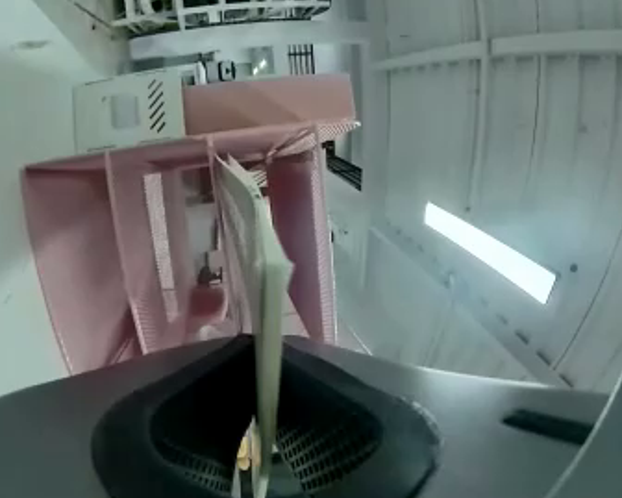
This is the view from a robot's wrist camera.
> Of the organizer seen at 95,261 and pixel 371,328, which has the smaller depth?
The organizer seen at 95,261.
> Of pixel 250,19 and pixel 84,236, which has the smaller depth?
Pixel 84,236.
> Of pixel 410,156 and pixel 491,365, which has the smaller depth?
Pixel 491,365.
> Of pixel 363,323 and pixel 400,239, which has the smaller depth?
Pixel 400,239.
